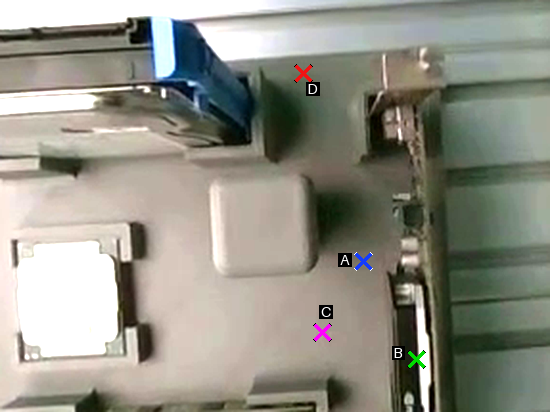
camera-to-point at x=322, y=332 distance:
35.2 centimetres
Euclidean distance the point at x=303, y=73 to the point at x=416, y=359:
15.0 centimetres
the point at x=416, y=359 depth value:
27.1 centimetres
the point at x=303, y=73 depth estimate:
35.6 centimetres
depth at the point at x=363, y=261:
35.1 centimetres
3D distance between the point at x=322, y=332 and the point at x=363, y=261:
3.8 centimetres
